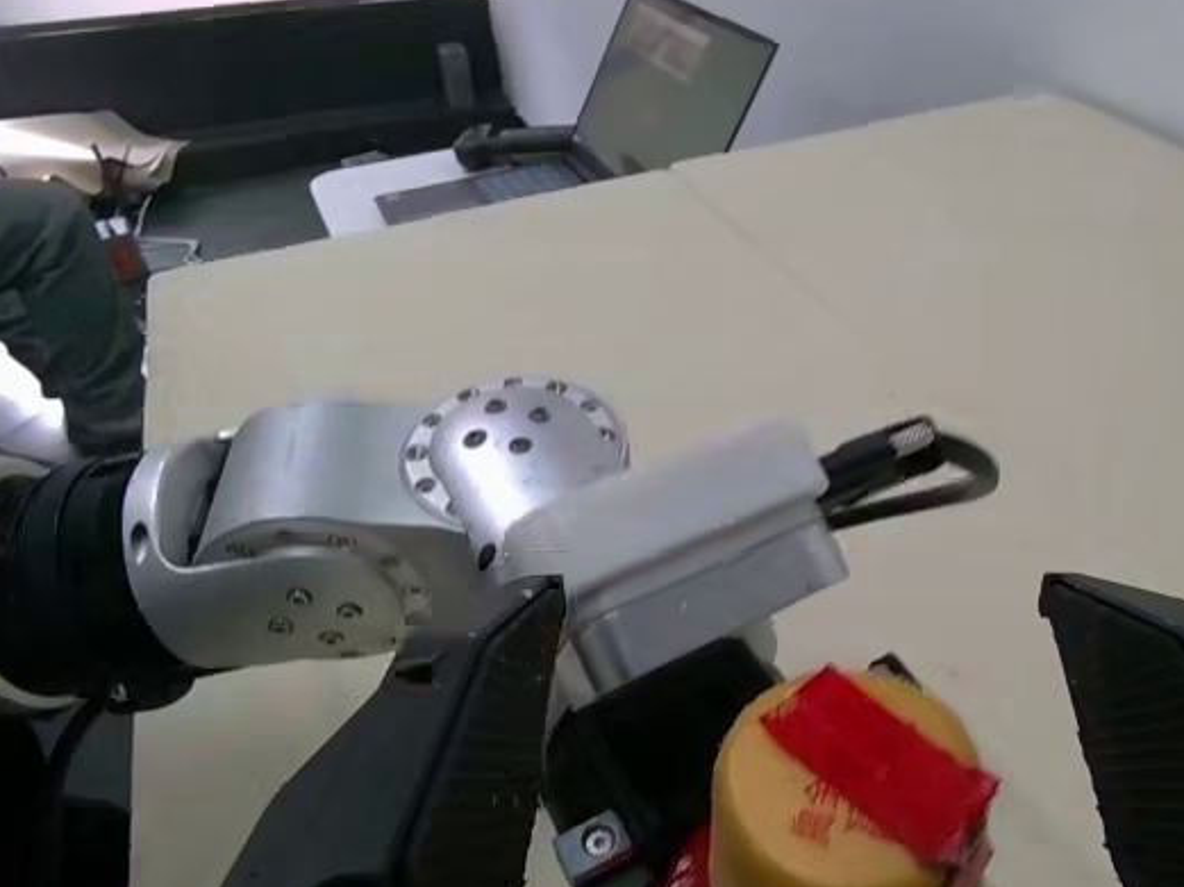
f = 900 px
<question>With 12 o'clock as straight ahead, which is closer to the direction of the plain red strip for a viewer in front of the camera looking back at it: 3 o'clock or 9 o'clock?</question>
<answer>9 o'clock</answer>
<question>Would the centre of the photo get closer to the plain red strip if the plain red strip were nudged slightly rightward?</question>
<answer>no</answer>
